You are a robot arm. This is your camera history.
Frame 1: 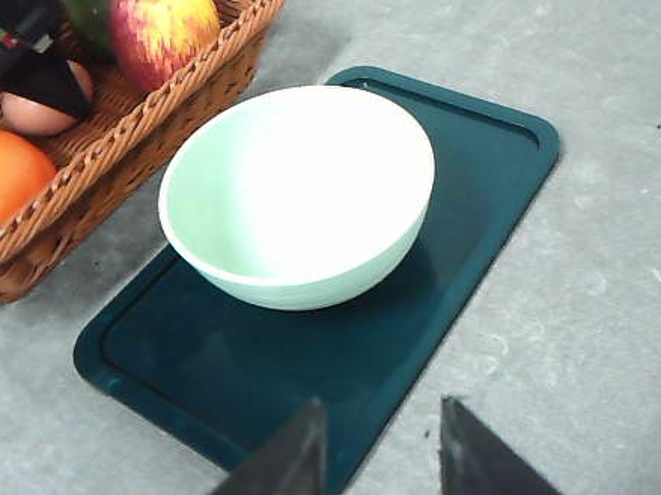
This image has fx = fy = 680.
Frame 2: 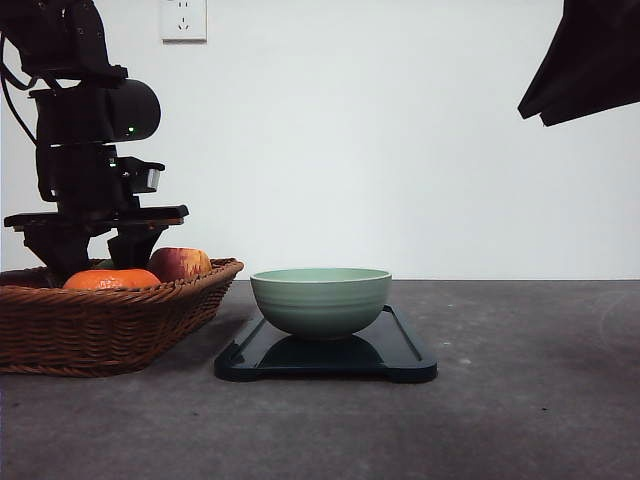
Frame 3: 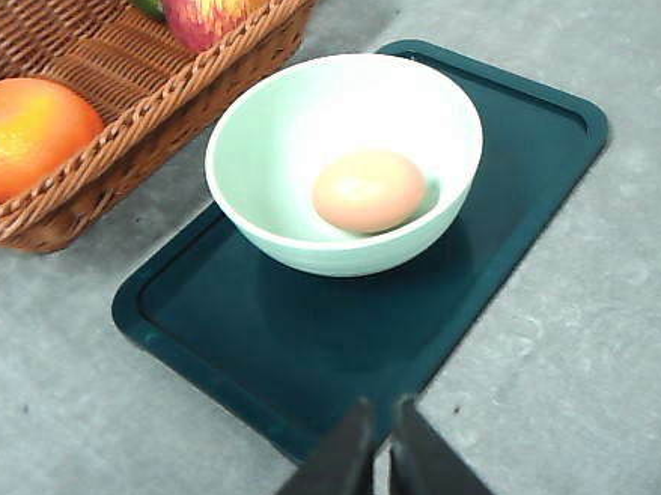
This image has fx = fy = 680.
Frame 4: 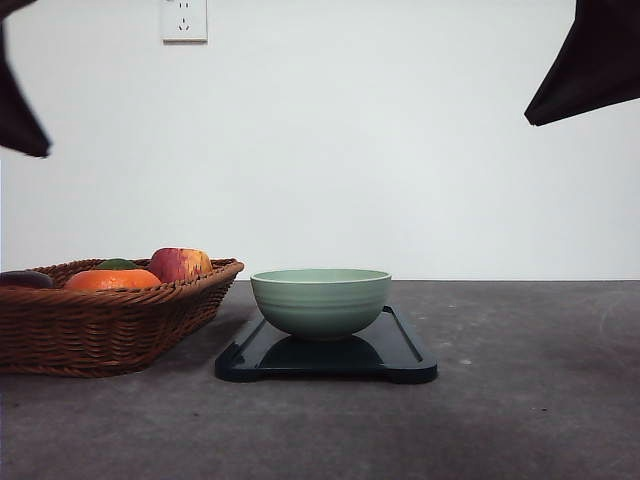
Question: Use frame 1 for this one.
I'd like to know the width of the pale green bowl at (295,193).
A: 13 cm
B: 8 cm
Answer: A

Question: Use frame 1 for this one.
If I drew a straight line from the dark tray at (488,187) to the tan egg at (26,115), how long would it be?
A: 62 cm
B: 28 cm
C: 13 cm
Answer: B

